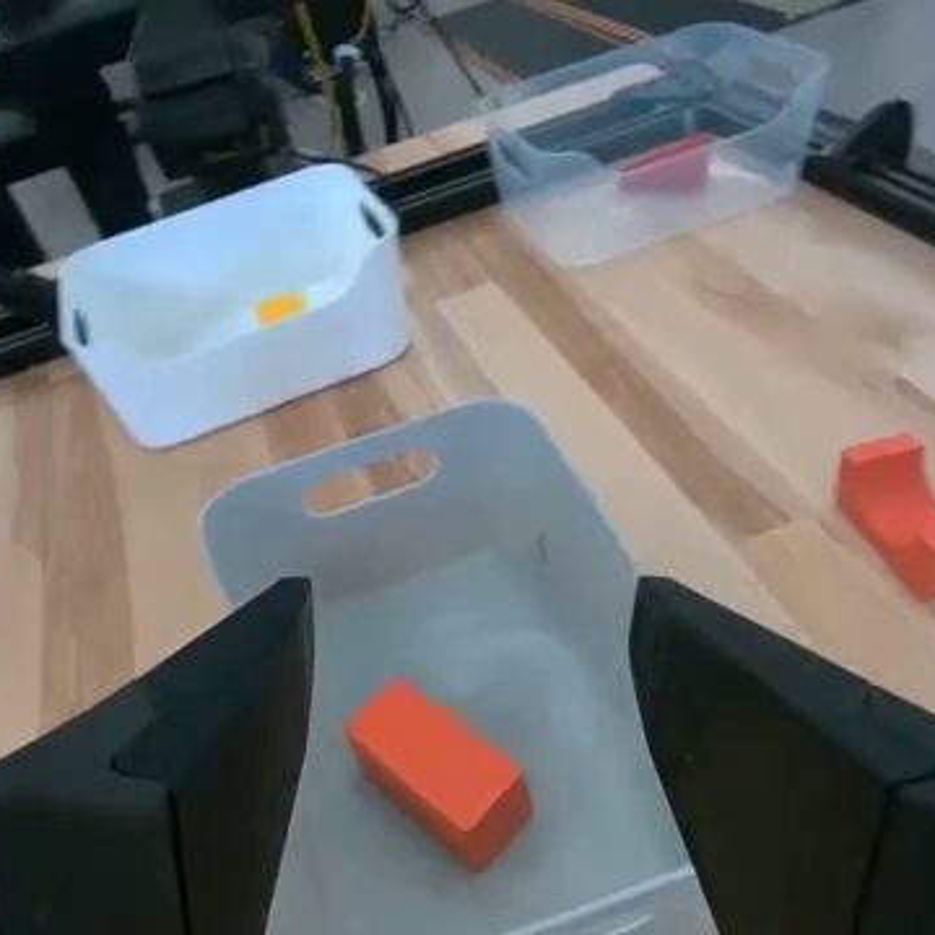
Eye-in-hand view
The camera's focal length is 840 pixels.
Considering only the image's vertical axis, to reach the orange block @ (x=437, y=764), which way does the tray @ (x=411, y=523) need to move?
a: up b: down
b: down
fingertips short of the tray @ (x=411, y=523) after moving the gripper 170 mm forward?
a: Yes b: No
a: Yes
